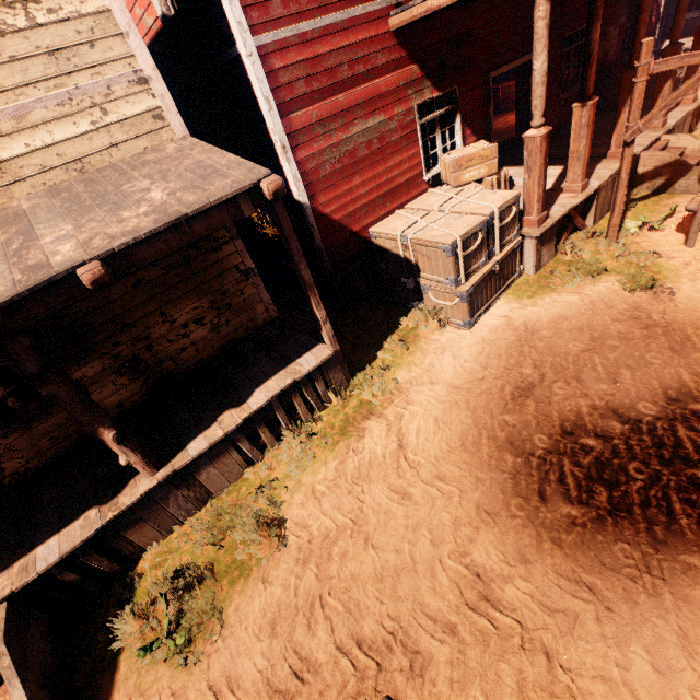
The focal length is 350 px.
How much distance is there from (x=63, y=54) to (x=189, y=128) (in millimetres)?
5060

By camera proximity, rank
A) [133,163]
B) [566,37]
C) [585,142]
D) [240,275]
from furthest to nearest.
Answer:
[566,37], [585,142], [240,275], [133,163]

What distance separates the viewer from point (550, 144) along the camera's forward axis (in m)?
10.2

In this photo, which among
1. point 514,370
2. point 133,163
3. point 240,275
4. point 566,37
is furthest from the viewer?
point 566,37

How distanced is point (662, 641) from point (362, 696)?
2.64 metres

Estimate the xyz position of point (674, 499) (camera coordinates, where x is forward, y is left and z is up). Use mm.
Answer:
(3693, -3422, -1575)

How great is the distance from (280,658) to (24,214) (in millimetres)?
5521

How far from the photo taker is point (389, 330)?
7.26 meters

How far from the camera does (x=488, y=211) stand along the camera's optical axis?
610 centimetres

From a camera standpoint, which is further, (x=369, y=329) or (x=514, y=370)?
(x=369, y=329)

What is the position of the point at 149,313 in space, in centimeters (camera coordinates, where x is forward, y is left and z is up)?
(559, 321, 59)

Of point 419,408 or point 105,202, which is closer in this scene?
point 105,202

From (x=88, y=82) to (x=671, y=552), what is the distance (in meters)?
8.25

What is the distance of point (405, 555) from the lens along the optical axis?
13.2ft

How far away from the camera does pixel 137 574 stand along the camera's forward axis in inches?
186

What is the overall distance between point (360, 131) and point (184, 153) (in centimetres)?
376

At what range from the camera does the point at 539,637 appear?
10.5 ft

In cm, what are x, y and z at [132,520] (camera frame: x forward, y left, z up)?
(464, 288, -225)

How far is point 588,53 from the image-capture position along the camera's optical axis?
610 centimetres

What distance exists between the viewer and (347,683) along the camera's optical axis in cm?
332

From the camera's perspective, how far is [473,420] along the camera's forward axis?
512 cm

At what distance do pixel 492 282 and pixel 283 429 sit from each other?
15.5 ft

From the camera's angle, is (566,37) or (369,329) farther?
(566,37)
